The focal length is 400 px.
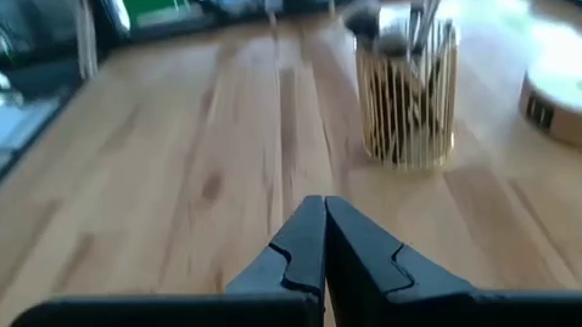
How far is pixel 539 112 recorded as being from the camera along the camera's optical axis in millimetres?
333

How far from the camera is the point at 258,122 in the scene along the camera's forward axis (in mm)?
442

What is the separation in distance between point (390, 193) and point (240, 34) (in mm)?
462

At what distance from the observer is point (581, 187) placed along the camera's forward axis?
0.290 m

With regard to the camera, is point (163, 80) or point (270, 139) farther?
point (163, 80)

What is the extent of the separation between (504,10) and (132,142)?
1.765 ft

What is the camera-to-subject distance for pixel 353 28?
285 mm

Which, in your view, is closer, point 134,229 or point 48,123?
point 134,229

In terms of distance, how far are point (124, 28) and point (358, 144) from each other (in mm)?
565

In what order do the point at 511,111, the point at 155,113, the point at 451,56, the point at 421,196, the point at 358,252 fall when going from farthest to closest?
the point at 155,113 → the point at 511,111 → the point at 421,196 → the point at 451,56 → the point at 358,252

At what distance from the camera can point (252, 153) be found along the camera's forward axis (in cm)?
39.7

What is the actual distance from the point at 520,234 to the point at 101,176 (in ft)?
1.256

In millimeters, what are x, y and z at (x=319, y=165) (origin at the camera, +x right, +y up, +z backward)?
(26, -2, -364)

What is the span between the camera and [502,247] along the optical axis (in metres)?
0.265

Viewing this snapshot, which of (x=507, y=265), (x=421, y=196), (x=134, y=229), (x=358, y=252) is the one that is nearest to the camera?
(x=358, y=252)

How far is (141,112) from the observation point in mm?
514

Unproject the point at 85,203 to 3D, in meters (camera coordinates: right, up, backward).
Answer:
(-0.198, -0.038, -0.384)

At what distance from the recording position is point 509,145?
338 millimetres

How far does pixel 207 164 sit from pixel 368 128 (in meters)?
0.163

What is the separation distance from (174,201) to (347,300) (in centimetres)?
30.5

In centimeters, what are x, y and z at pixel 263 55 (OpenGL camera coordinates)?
(-4.1, 16.2, -58.5)

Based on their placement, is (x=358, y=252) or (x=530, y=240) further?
(x=530, y=240)

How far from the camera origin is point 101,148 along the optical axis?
46.0cm
